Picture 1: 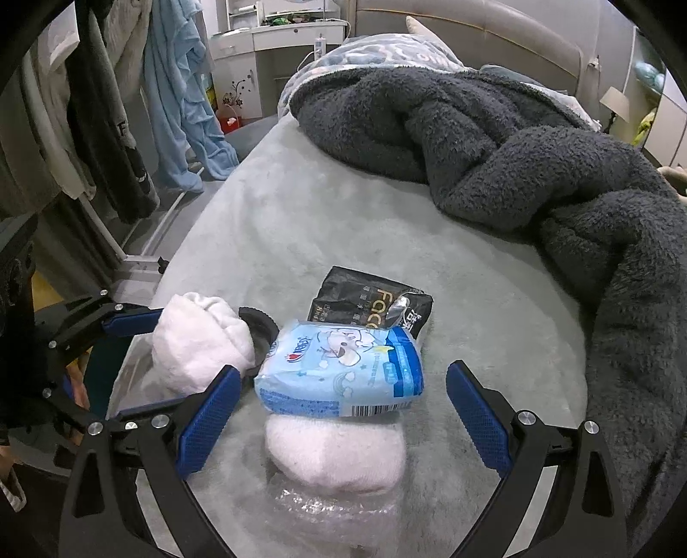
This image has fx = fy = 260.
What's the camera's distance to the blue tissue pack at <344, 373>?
10.3 centimetres

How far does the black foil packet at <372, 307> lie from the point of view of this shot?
16.3 centimetres

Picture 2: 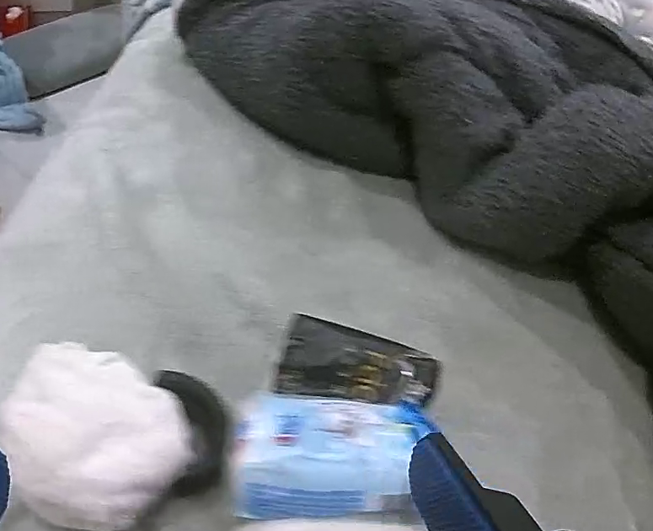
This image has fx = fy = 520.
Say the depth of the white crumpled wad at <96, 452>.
15.5 centimetres

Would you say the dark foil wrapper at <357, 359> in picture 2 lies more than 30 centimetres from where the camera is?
nope

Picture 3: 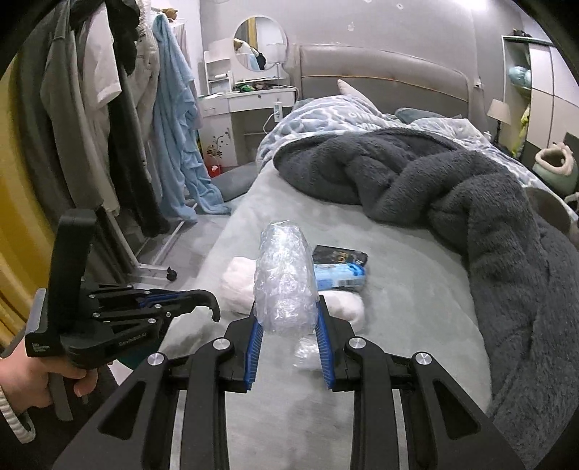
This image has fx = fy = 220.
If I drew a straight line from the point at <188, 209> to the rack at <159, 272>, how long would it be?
45.4 centimetres

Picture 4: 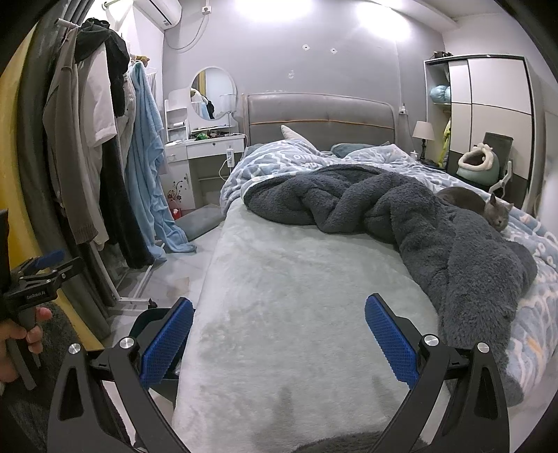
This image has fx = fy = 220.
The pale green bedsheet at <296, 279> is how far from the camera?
38.1 centimetres

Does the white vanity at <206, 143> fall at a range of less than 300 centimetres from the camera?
yep

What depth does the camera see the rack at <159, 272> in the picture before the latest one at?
87.0 centimetres

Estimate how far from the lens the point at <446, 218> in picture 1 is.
24.7 centimetres

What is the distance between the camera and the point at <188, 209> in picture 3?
118.3 centimetres

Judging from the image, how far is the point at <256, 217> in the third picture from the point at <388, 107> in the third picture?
157.4 centimetres

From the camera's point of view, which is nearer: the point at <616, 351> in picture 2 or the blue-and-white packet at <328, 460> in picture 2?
the blue-and-white packet at <328, 460> in picture 2

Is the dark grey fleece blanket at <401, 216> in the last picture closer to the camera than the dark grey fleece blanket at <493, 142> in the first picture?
nope

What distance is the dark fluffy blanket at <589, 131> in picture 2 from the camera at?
27.6 centimetres

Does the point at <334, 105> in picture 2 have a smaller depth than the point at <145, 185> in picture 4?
yep

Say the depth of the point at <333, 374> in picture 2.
21.9 centimetres

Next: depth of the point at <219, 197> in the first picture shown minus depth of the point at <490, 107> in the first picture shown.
7.7 centimetres

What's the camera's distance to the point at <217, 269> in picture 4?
44.0 centimetres

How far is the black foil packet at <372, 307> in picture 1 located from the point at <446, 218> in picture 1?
14.7 centimetres

